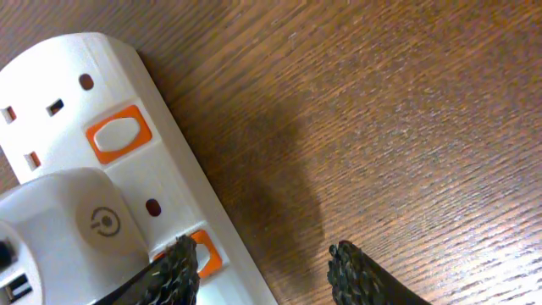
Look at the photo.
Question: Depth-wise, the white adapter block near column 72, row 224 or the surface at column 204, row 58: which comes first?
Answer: white adapter block near column 72, row 224

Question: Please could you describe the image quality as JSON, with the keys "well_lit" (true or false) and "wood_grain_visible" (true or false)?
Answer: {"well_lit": true, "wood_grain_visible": true}

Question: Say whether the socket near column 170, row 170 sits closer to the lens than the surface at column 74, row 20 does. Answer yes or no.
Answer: Yes.

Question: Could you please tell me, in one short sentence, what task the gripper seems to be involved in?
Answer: The gripper seems to be working with a plug or adapter at a power strip.

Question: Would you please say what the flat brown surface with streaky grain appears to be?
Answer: A wooden tabletop or floor

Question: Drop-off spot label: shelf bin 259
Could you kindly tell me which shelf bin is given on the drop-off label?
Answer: Bin 259

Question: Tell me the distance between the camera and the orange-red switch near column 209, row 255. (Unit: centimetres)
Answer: 10.0

